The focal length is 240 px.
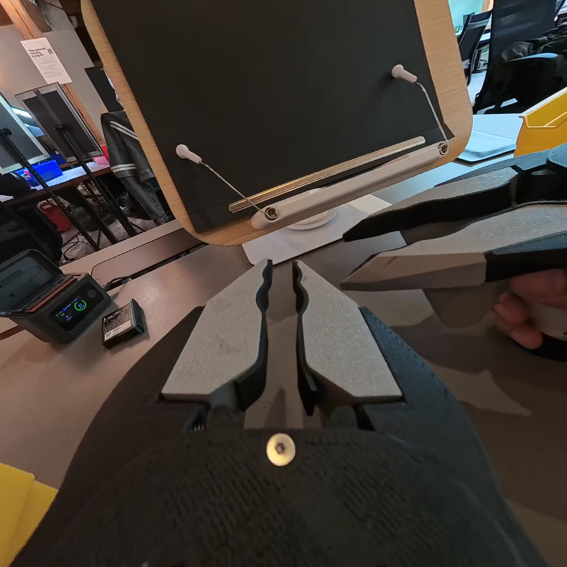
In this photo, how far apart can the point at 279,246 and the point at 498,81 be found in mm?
2101

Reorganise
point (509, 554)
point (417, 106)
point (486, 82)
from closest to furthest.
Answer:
1. point (509, 554)
2. point (417, 106)
3. point (486, 82)

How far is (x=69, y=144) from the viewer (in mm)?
1217

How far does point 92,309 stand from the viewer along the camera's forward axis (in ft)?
0.974

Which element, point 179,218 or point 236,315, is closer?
point 236,315

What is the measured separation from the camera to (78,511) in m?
0.045

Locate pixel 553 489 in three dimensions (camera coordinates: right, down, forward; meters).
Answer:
(0.133, 0.101, 0.117)

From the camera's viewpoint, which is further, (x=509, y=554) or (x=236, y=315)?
(x=236, y=315)

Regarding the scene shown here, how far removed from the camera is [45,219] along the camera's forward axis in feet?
5.556

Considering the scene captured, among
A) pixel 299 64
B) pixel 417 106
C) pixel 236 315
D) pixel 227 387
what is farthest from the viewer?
pixel 417 106

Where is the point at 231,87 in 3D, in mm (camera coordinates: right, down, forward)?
(-45, -169, 205)

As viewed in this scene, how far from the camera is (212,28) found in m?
0.200

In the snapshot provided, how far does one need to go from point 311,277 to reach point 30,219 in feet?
7.386

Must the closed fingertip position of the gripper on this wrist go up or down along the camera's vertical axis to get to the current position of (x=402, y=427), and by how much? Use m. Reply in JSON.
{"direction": "down", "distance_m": 0.049}

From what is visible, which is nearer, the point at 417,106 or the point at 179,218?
the point at 179,218

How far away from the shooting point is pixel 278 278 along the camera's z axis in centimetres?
28.7

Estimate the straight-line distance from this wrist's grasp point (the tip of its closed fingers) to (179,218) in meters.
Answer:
0.113

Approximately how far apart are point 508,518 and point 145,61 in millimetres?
305

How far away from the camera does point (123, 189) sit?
7.781 feet

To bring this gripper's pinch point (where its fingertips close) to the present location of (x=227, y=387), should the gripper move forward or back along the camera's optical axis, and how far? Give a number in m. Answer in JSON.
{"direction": "back", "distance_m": 0.087}

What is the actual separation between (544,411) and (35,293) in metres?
0.460

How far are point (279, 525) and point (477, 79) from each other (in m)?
5.048

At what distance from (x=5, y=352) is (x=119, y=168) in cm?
138.9

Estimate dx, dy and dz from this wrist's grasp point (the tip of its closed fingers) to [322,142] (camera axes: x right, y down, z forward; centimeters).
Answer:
(3.8, -12.0, 7.4)

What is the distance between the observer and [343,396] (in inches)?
2.54

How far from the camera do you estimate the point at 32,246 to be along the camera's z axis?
153.0 cm

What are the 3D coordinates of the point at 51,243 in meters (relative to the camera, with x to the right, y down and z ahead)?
(-1.594, -0.273, 1.633)
